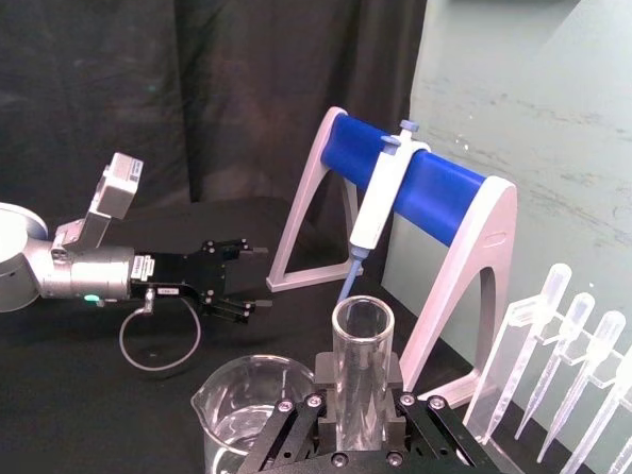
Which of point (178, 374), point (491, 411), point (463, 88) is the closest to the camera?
point (491, 411)

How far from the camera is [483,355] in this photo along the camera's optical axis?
0.471 metres

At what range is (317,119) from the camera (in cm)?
90.1

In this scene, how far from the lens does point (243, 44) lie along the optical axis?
77.9 cm

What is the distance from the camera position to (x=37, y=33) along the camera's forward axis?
0.638 metres

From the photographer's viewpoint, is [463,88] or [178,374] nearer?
[178,374]

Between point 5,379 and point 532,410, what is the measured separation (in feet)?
1.717

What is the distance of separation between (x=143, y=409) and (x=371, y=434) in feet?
1.211

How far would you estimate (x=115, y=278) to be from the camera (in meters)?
0.427

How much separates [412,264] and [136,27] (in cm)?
77.9

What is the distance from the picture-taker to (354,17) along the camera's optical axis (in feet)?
2.680

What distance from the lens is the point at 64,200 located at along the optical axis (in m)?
0.781

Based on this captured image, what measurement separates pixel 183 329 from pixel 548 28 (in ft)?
2.360

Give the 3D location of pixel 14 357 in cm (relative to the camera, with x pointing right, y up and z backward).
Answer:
(-33.8, -13.6, -47.5)

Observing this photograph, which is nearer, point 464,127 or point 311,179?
point 311,179

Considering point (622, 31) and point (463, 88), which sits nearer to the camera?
point (622, 31)

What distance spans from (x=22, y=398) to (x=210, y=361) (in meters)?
0.187

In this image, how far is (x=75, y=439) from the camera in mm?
398

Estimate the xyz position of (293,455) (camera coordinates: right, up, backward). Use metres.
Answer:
(-0.006, -0.061, -0.117)

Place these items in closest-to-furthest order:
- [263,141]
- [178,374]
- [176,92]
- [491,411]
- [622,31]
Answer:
1. [491,411]
2. [178,374]
3. [622,31]
4. [176,92]
5. [263,141]

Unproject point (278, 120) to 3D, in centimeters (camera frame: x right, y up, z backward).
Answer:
(-7.9, 24.5, -87.9)

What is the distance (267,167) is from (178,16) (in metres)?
0.336

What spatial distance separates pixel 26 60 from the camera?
648 millimetres
